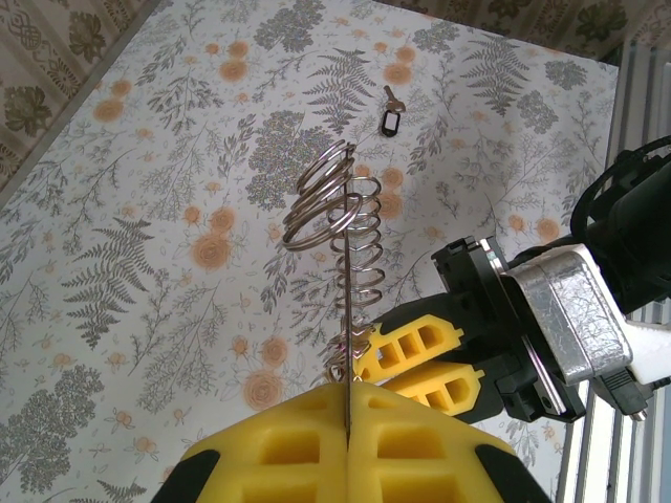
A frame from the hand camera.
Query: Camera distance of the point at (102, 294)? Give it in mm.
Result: The estimated depth of the point at (102, 294) from the camera is 465 millimeters.
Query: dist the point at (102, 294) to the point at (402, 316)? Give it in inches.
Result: distance from the point at (102, 294) to the point at (402, 316) is roughly 15.9 inches
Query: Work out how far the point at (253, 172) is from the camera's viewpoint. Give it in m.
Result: The estimated depth of the point at (253, 172) from the camera is 0.528 meters.
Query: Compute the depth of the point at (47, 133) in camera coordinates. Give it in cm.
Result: The distance from the camera to the point at (47, 133) is 55.5 centimeters.
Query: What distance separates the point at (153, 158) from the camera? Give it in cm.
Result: The camera is separated from the point at (153, 158) by 53.4 centimeters.
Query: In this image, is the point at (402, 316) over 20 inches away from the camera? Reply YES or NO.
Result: NO
